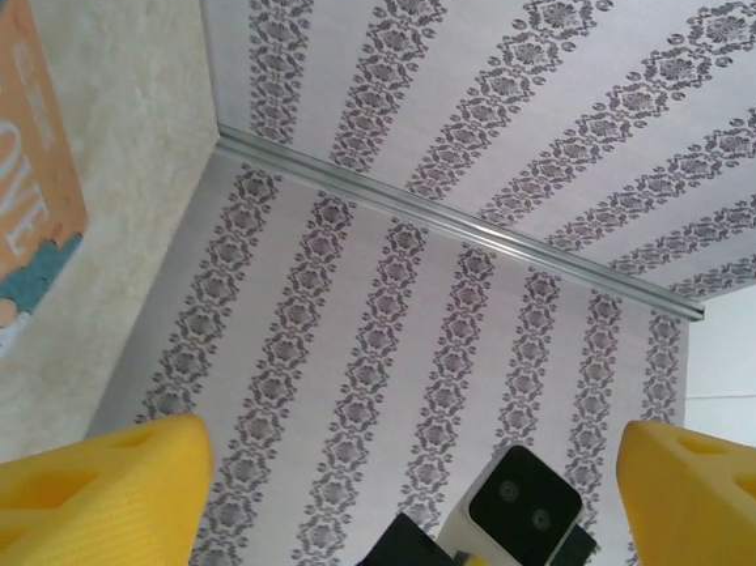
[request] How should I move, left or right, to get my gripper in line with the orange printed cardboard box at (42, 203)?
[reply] left
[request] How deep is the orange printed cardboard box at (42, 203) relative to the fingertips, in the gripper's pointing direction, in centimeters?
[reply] 13.9 cm
